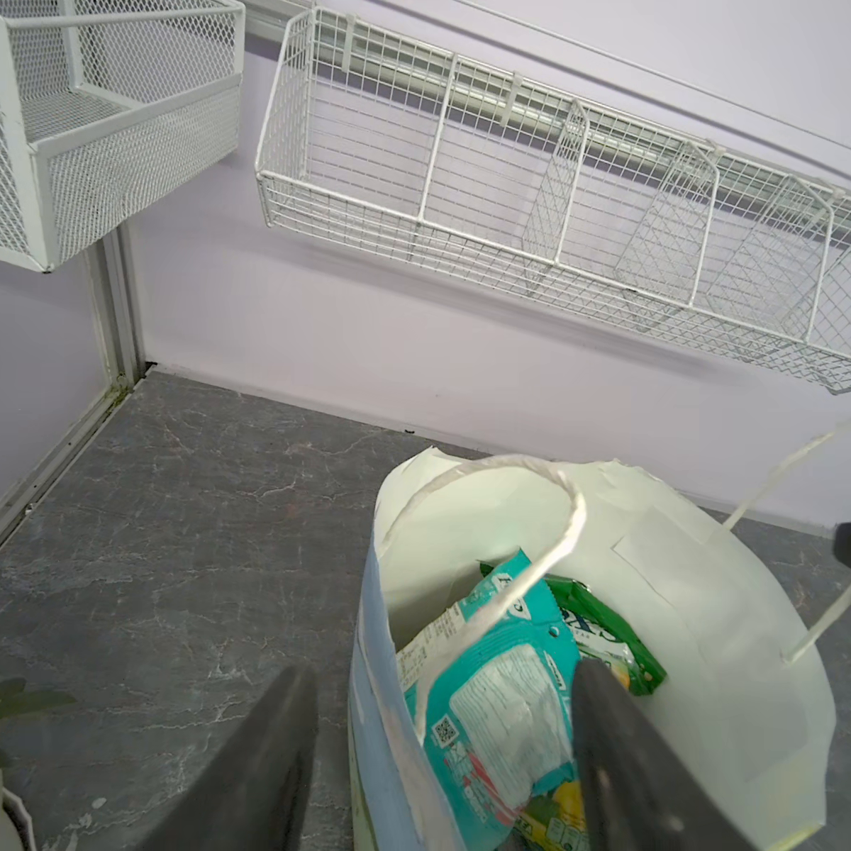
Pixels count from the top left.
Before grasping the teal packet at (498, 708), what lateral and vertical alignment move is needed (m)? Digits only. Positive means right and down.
(0.04, 0.16)
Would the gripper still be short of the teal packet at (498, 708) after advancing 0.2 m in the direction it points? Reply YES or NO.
NO
